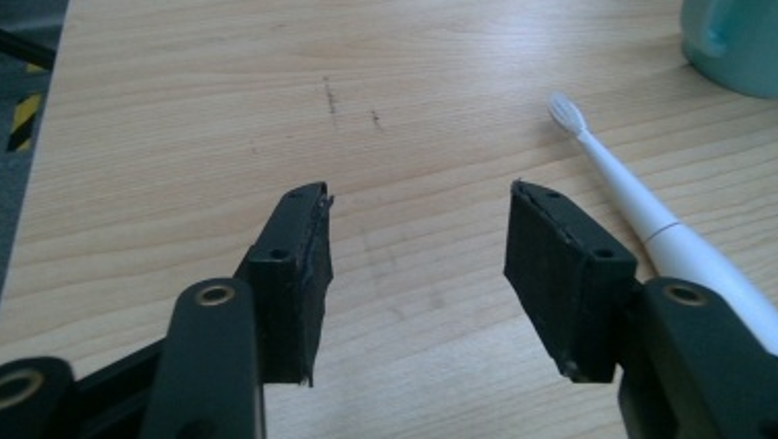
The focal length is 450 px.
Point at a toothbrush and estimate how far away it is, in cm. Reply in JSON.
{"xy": [686, 258], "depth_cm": 16.7}
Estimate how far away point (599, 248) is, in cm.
7.4
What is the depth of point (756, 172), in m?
0.21
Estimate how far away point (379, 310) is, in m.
0.17
